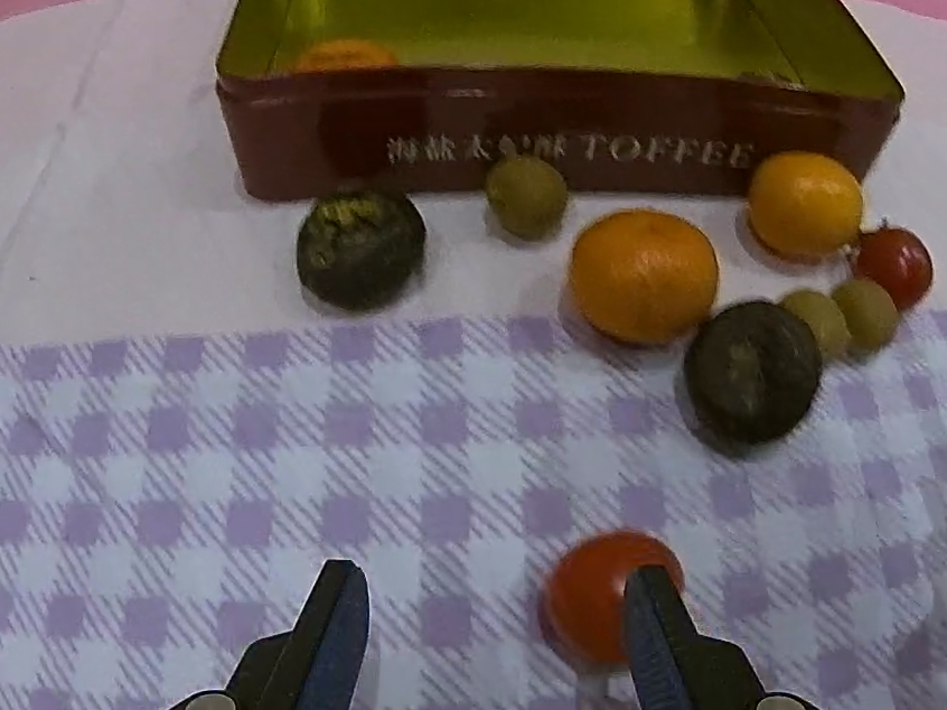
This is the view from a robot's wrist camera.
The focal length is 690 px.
Sorting the small red tomato at (584, 592) and the dark wrinkled fruit at (361, 244) by pixel x in descending order, which comes first, the small red tomato at (584, 592) or the dark wrinkled fruit at (361, 244)? -> the small red tomato
A crop window starts centred on the image; to bring it closer to the metal tin at (653, 41), should it slide right or left? -> right
Sweeping upward from the bottom border of the picture, would the dark wrinkled fruit at (361, 244) be reached before the small red tomato at (584, 592)? -> no
